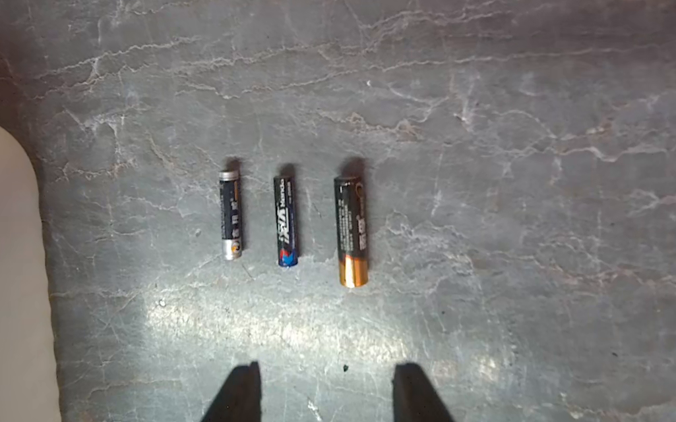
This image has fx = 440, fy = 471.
**closer to camera: the surface at column 277, row 347 or the surface at column 637, row 230?**
surface at column 637, row 230

**Hey, which is nearer the camera, the surface at column 145, row 19 or the surface at column 96, row 261?**
surface at column 145, row 19

**Estimate the camera's range to the surface at column 300, row 211. Give it in cm. Digits only.**
23.0

